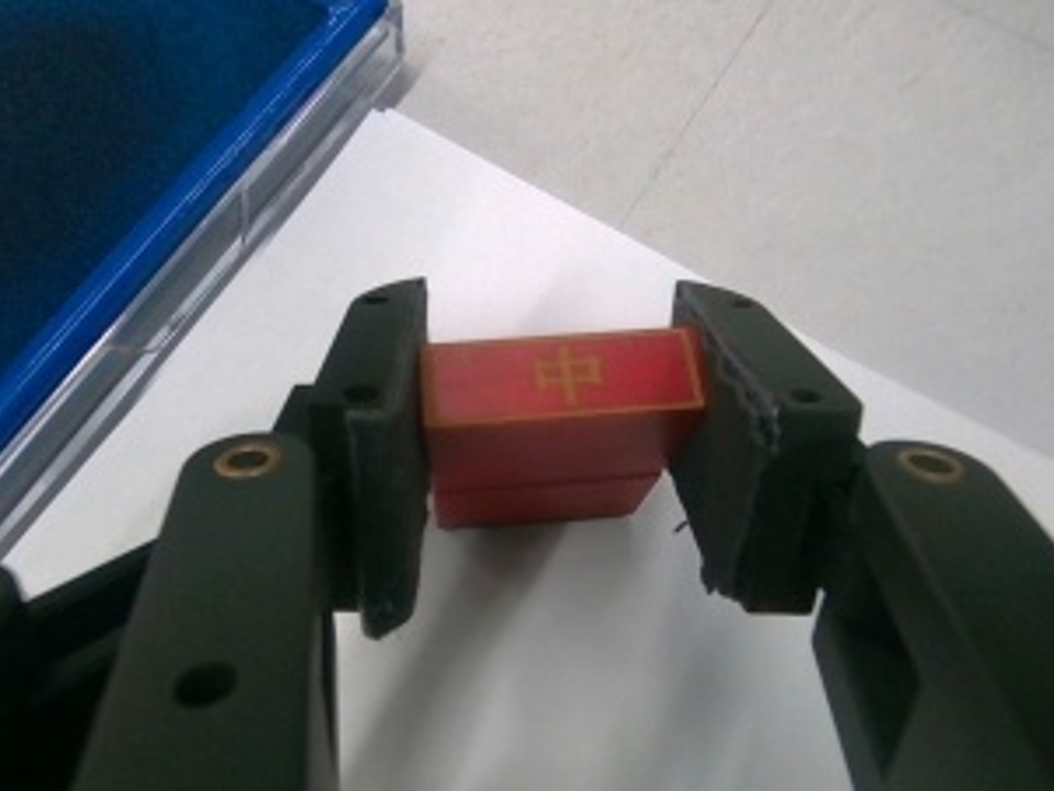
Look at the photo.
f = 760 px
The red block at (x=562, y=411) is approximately 3 cm in width.
